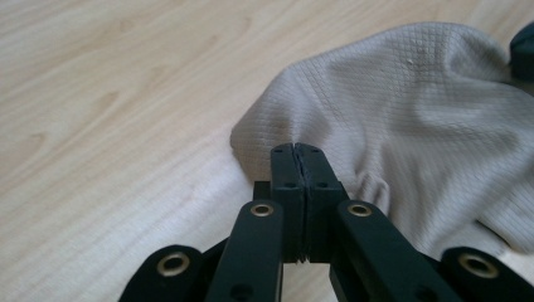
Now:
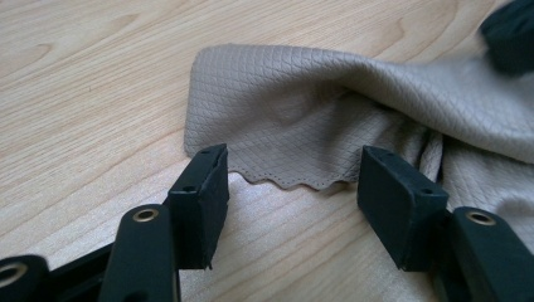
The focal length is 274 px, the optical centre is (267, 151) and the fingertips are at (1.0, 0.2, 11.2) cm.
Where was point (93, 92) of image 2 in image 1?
[92, 181]
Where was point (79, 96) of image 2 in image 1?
[80, 187]
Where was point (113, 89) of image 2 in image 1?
[109, 177]
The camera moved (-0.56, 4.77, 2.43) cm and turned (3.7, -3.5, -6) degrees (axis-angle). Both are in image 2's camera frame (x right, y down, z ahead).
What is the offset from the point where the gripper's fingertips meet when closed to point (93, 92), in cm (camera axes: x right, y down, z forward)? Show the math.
In image 1: (92, 181)
Lens distortion: small
With the camera's turn undone = (92, 181) rotated by (-3.7, 3.5, 6) degrees = (111, 180)
Parallax in y = 180 - 92 = 88 px
Pixels from centre = 180 - 151 = 29 px
Depth = (focal length * move down - pixels from centre * move ahead) / parallax = (274 * 4.77 - 29 * 2.43) / 88 = (1306.98 - 70.47) / 88 = 1236.51 / 88 = 14.1 cm
Right of the camera = (x - centre x) * depth / focal length = (93 - 267) * 14.1 / 274 = -9.0 cm
Down from the camera = (y - centre y) * depth / focal length = (92 - 151) * 14.1 / 274 = -3.0 cm
Offset = (right, down, depth) - fingertips = (-9.0, -3.0, 14.1) - (1.0, 0.2, 11.2) = (-10.0, -3.2, 2.9) cm
Would closing now pinch that exact spot? no
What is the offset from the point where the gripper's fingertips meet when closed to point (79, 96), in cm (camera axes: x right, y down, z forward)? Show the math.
In image 1: (80, 187)
Lens distortion: small
With the camera's turn undone = (80, 187) rotated by (-3.7, 3.5, 6) degrees = (99, 185)
Parallax in y = 185 - 96 = 89 px
Pixels from centre = 185 - 151 = 34 px
Depth = (focal length * move down - pixels from centre * move ahead) / parallax = (274 * 4.77 - 34 * 2.43) / 89 = (1306.98 - 82.62) / 89 = 1224.36 / 89 = 13.8 cm
Right of the camera = (x - centre x) * depth / focal length = (79 - 267) * 13.8 / 274 = -9.5 cm
Down from the camera = (y - centre y) * depth / focal length = (96 - 151) * 13.8 / 274 = -2.8 cm
Offset = (right, down, depth) - fingertips = (-9.5, -2.8, 13.8) - (1.0, 0.2, 11.2) = (-10.5, -3.0, 2.6) cm
Would closing now pinch that exact spot? no
